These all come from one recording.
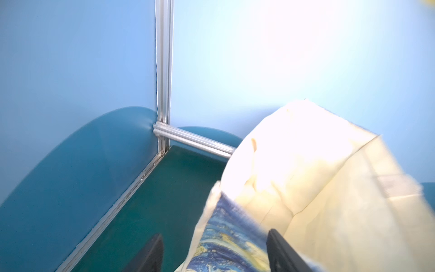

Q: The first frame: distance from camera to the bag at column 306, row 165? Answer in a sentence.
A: Seen from the camera, the bag at column 306, row 165 lies at a depth of 36.5 cm.
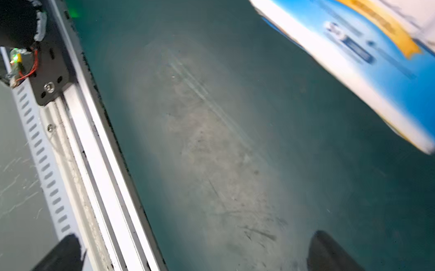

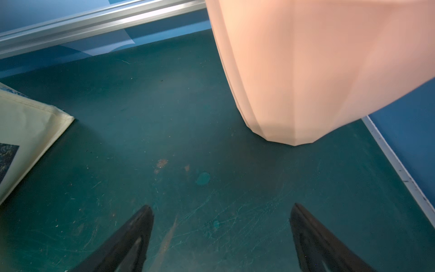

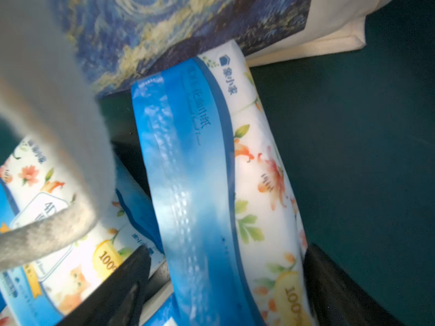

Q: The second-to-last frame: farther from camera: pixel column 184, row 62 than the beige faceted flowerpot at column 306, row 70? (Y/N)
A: Y.
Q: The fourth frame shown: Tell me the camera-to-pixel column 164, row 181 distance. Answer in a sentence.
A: The camera sees pixel column 164, row 181 at a depth of 8.8 cm.
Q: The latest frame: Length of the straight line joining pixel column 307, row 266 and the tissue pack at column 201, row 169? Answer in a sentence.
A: Going straight from pixel column 307, row 266 to the tissue pack at column 201, row 169 covers 6.9 cm.
